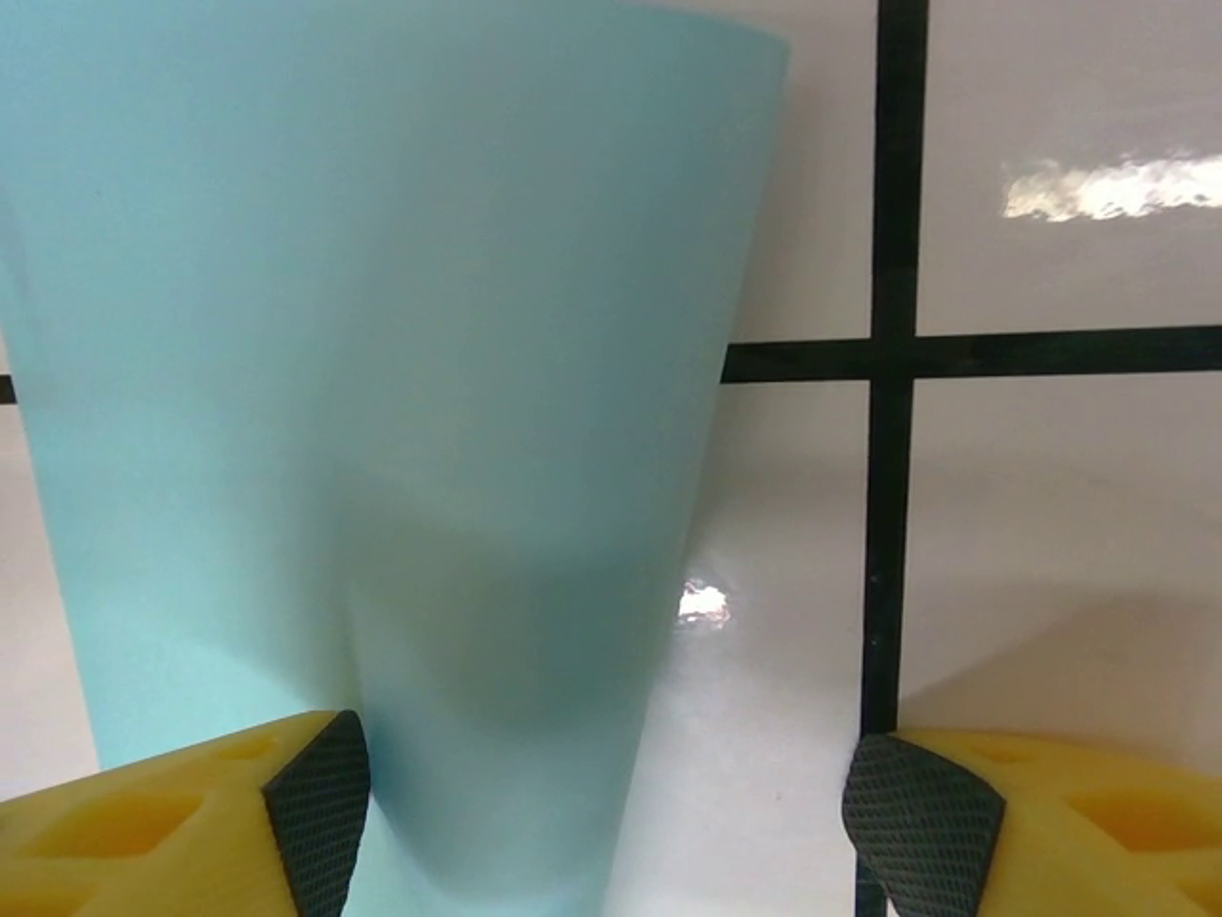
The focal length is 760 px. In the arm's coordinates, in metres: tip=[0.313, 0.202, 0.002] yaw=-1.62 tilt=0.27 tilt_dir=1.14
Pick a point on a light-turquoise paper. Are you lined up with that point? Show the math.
Light-turquoise paper: at (371, 277)
Going straight down, the gripper lands at: (627, 745)
Error right in the image ≈ -0.022 m
Error up in the image ≈ 0.057 m
Image right, in the arm's axes = (cos(yaw), sin(yaw)) = (cos(-1.62), sin(-1.62)) = (-0.049, -0.999)
Image up, in the arm's axes = (-sin(yaw), cos(yaw)) = (0.999, -0.049)
Move = error right × image right + error up × image up = -0.022 × (-0.049, -0.999) + 0.057 × (0.999, -0.049) = (0.058, 0.019) m
Goal = tip + move = (0.313, 0.202) + (0.058, 0.019) = (0.371, 0.221) m
Length of the move = √(0.058² + 0.019²) = 0.061 m
Lined up (within 0.02 m)? 0.061 ≥ 0.02, so no
